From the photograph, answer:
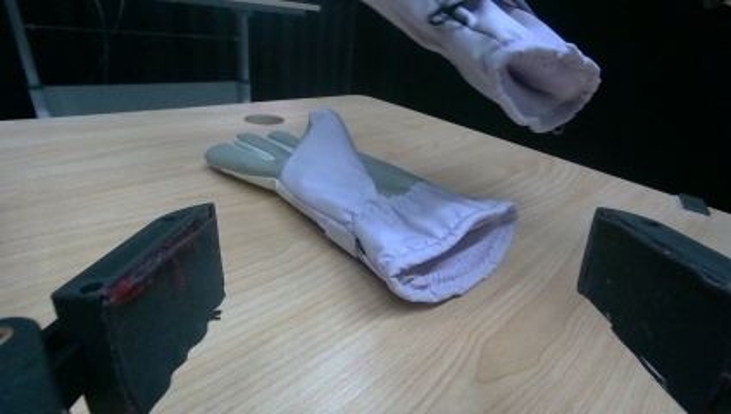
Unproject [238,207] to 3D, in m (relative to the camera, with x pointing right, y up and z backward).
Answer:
(-0.091, 0.000, -0.270)

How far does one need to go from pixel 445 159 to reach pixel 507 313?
0.240m

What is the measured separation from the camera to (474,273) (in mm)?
222

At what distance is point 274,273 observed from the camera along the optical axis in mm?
209

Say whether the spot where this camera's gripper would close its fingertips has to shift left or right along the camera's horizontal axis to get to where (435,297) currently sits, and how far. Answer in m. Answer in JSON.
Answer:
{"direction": "right", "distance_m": 0.027}

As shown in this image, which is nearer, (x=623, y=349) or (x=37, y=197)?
(x=623, y=349)

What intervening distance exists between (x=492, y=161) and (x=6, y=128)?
49.2 centimetres

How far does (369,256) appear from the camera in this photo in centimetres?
19.9

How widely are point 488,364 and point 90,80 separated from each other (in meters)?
1.875

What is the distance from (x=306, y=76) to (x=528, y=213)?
183.2 centimetres

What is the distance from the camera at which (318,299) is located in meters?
0.195

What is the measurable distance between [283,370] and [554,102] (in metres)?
0.218

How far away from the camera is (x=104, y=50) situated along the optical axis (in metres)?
1.493

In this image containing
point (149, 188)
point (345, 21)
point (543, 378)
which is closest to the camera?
point (543, 378)

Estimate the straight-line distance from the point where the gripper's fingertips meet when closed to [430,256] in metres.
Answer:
0.084

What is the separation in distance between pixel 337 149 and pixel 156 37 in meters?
1.732

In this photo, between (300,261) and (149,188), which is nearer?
(300,261)

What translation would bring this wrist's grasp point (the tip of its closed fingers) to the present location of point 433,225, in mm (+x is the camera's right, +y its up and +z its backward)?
(28, -2, -96)

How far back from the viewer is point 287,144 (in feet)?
1.100

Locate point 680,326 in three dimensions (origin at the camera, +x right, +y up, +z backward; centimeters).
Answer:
(5.7, -2.2, -6.7)

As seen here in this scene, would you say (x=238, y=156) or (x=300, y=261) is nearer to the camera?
(x=300, y=261)

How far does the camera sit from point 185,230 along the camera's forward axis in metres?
0.075

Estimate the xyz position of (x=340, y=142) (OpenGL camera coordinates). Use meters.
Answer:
(-0.019, 0.048, -0.279)

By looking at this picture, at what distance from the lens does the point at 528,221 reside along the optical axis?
301 millimetres

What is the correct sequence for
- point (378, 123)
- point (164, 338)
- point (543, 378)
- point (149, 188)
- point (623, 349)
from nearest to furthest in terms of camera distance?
1. point (164, 338)
2. point (543, 378)
3. point (623, 349)
4. point (149, 188)
5. point (378, 123)

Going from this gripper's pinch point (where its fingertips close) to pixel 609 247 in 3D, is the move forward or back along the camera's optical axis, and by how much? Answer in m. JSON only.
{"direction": "back", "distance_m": 0.030}

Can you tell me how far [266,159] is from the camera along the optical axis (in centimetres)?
29.3
